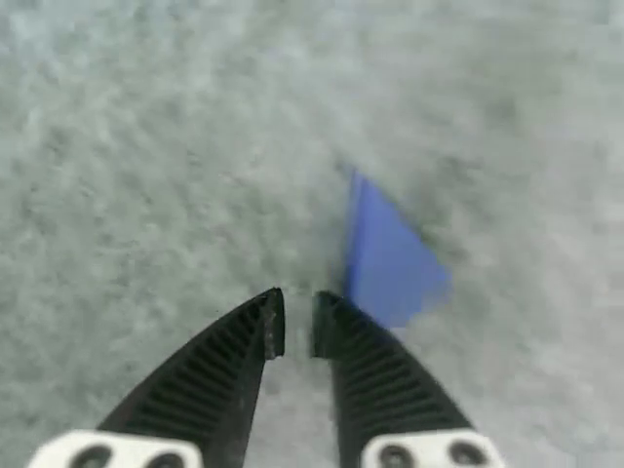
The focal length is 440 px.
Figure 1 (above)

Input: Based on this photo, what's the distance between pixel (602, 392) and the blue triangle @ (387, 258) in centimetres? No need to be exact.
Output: 11
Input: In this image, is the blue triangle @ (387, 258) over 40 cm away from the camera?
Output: No.
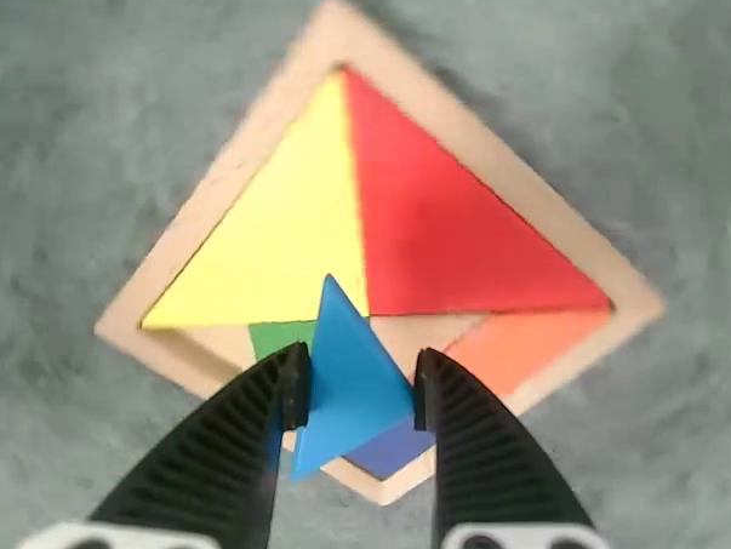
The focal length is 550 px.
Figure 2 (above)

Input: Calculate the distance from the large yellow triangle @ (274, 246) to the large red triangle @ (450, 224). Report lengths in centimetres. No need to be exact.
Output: 5
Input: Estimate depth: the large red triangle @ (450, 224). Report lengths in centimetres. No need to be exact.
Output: 15
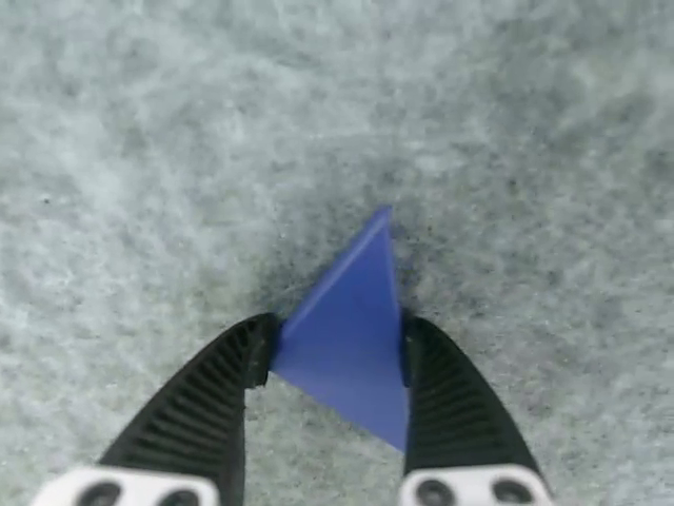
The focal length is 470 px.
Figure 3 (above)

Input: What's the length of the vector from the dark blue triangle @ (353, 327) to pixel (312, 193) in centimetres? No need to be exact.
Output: 3
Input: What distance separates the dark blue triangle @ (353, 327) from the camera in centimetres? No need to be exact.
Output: 11
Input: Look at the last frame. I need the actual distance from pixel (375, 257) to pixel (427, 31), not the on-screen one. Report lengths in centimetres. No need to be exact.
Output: 5
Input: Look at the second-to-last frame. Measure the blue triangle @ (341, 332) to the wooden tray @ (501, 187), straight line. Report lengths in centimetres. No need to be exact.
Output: 6
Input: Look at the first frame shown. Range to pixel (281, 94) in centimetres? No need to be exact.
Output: 13
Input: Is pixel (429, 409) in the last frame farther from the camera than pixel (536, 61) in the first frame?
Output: No.
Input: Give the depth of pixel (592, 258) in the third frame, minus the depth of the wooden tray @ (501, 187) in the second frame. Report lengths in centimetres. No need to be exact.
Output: -3
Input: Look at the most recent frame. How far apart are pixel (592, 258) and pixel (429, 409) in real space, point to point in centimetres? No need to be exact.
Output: 6
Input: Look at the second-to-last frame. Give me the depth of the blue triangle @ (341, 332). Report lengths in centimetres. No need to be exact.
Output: 12
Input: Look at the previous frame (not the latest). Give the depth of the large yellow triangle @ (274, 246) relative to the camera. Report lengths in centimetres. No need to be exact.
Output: 16
